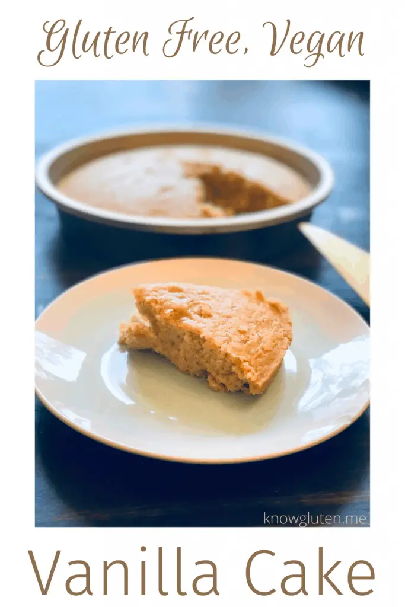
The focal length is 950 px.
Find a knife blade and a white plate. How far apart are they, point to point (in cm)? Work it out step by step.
Knife blade: at (342, 258), depth ≈ 66.3 cm
White plate: at (186, 402), depth ≈ 55.0 cm
Offset in the image plane ≈ 13.9 cm
Depth offset = 66.3 - 55.0 = 11.3 cm
Total distance = sqrt(offset in the image plane^2 + depth offset^2) = sqrt(13.9^2 + 11.3^2) = 17.9 cm
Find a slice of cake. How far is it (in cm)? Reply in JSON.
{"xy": [211, 332], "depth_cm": 54.7}
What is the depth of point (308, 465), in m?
0.530
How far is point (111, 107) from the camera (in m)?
0.966
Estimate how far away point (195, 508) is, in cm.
51.4
